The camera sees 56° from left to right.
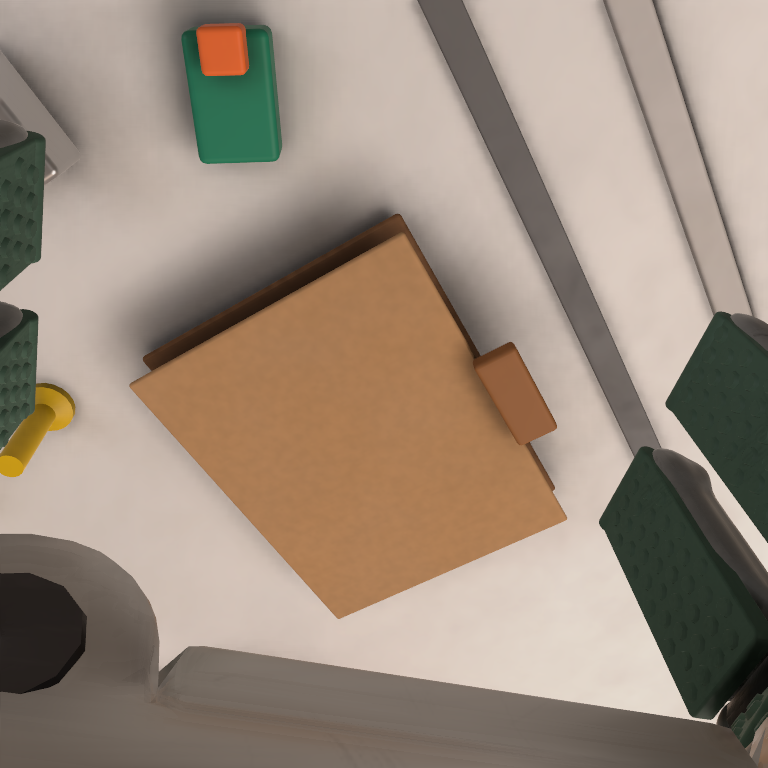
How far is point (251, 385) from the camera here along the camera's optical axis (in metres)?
0.32

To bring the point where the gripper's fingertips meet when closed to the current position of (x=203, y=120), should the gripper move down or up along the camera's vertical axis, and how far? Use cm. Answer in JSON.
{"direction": "up", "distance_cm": 9.6}

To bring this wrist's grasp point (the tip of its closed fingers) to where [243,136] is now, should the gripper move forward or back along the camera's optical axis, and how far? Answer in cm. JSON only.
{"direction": "forward", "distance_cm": 15.0}

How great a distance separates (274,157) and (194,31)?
0.169ft

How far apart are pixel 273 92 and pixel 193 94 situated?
0.03 m

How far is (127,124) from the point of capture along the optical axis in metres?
0.29

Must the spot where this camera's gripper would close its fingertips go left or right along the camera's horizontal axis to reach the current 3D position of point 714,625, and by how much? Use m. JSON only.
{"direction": "right", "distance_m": 0.053}

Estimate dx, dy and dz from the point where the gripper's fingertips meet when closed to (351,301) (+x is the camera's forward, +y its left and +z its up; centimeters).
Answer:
(17.5, 1.1, 3.0)

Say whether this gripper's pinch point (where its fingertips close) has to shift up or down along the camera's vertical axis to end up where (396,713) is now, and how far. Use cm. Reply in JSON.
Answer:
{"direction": "down", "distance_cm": 2.4}

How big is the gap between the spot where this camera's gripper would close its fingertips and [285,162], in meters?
0.20

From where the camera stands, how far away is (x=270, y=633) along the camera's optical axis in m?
0.46

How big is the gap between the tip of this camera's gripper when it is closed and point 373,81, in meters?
0.20

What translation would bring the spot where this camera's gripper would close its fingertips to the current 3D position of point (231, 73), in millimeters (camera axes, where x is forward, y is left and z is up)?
(129, 52, 107)

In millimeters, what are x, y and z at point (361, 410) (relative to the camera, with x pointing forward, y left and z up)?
(332, 10, -12)

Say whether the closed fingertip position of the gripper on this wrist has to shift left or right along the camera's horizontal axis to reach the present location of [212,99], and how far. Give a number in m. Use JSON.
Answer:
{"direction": "left", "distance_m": 0.062}

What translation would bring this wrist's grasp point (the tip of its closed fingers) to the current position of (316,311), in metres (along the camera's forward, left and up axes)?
(0.176, 0.026, 0.026)

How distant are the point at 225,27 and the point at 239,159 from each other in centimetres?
4.9

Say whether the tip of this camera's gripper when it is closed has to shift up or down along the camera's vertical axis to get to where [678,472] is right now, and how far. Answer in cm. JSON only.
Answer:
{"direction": "down", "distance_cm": 2.1}

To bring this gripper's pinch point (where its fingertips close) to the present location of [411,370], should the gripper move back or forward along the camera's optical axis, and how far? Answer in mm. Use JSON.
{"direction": "forward", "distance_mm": 194}

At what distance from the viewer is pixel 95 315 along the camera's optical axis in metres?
0.34
